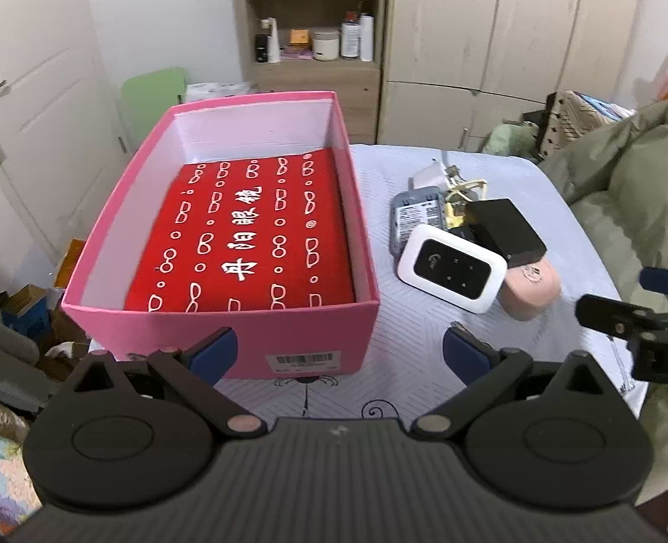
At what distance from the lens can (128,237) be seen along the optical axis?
0.255 meters

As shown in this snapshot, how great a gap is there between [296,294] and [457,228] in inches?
7.21

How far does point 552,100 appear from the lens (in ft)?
2.374

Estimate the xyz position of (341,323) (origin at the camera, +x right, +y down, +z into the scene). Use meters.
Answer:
(0.004, 0.028, 0.174)

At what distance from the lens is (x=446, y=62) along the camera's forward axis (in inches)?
37.69

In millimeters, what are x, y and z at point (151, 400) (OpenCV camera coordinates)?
(-43, 30, 63)

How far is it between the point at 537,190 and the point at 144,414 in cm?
51.9

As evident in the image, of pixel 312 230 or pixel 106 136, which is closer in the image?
pixel 312 230

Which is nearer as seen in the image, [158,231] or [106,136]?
[158,231]

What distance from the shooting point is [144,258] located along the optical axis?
28.2 centimetres

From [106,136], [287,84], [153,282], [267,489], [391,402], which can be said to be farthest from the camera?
[106,136]

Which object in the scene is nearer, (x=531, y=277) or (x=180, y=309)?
(x=180, y=309)

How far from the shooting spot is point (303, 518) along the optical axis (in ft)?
0.126

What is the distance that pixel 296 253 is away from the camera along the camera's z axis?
0.299m

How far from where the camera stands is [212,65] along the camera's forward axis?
1.265 metres

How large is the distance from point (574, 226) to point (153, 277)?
0.520 meters

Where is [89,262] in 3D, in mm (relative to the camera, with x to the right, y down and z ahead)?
(-184, -4, 193)

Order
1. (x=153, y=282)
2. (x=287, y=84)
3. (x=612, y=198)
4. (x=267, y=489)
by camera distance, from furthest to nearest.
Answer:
(x=287, y=84) > (x=612, y=198) > (x=153, y=282) > (x=267, y=489)

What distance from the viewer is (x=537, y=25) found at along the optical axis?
772mm

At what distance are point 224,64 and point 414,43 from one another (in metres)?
0.904

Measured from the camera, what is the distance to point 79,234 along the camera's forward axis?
1.144 metres

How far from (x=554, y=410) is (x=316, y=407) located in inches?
8.08

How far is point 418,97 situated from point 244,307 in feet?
3.758
